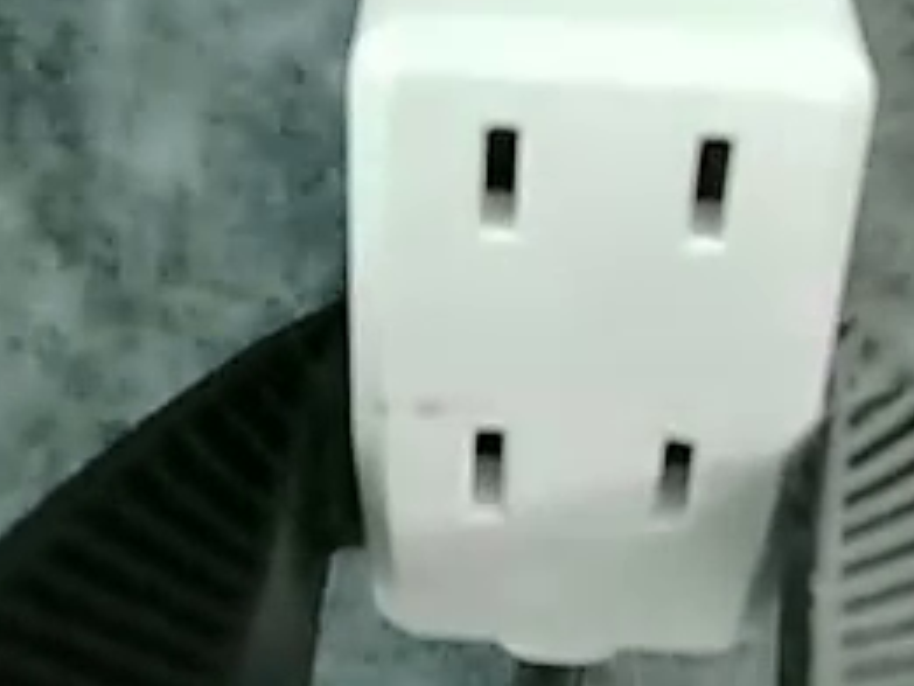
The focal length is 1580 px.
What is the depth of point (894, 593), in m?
0.090
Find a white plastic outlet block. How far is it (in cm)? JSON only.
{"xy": [611, 103], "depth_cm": 8.8}
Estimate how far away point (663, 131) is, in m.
0.089
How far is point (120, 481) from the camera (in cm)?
10.2
